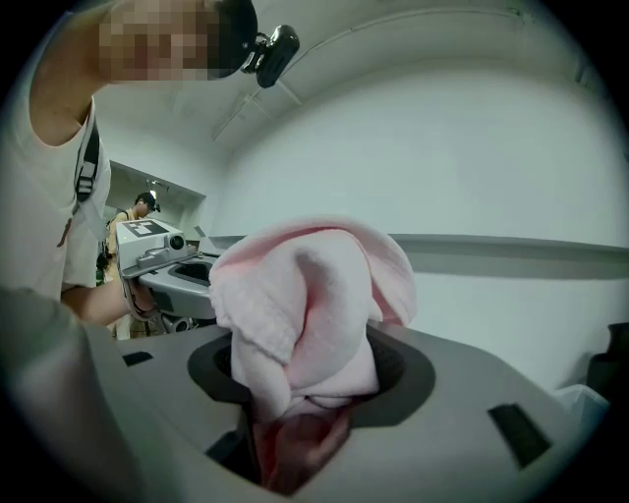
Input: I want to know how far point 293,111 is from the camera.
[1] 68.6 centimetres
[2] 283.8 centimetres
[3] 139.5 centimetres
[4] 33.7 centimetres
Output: 3
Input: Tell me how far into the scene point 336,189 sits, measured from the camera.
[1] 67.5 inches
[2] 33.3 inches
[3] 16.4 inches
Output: 2
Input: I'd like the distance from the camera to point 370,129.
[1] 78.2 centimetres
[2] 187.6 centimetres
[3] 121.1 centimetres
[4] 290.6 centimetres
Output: 1
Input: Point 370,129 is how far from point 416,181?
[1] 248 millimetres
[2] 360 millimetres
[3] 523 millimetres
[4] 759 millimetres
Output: 3
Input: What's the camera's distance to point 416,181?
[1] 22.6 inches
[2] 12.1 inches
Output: 1
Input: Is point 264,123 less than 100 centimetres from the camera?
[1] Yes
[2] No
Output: 2
